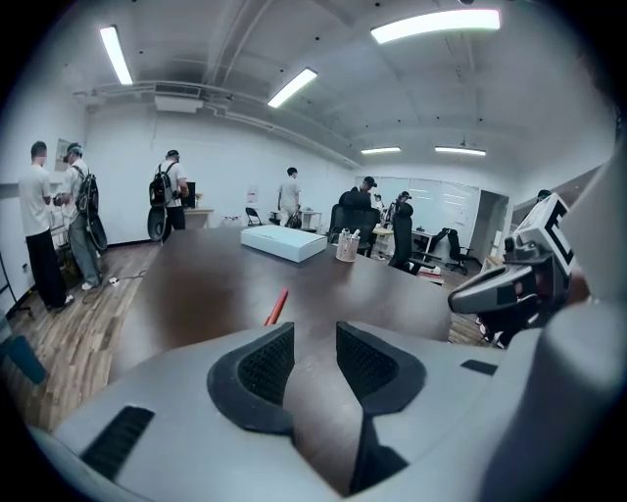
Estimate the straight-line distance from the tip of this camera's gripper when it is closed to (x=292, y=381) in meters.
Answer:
0.123

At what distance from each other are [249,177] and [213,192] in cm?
96.5

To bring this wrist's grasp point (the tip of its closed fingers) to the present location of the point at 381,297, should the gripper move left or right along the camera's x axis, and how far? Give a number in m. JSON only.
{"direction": "right", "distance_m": 0.168}

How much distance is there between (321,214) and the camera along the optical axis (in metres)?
4.872

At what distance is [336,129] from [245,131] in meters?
3.093

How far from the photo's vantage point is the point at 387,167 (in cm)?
471.1

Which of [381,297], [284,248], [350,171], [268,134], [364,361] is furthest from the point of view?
[350,171]

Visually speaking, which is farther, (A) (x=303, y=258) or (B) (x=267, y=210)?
(B) (x=267, y=210)

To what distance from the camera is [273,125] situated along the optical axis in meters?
2.823

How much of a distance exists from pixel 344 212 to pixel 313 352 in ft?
4.640

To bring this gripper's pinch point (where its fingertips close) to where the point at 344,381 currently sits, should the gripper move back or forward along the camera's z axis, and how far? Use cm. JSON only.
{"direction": "forward", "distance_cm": 4.4}

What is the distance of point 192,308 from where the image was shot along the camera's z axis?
22.8cm

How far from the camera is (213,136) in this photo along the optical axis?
2493 millimetres

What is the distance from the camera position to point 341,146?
15.560ft

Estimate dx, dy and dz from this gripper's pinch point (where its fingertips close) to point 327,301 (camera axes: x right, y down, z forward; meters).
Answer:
(0.023, 0.062, 0.213)

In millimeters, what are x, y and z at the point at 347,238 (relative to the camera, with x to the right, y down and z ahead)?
(128, -45, 560)

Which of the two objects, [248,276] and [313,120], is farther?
[313,120]

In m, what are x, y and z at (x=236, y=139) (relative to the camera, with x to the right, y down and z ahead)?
(-1.877, -2.685, 2.852)

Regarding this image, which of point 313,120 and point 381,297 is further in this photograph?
point 313,120

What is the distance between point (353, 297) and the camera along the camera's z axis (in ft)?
1.145

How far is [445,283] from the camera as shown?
2.332 metres

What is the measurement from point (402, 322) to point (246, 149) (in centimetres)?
430.4

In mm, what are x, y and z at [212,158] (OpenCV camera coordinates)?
(-2318, -2095, 2652)

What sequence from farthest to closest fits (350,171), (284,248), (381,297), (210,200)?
1. (350,171)
2. (210,200)
3. (284,248)
4. (381,297)

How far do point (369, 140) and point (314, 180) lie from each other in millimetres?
2633

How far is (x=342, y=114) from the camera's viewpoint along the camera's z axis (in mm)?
3360

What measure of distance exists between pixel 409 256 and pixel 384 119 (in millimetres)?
4291
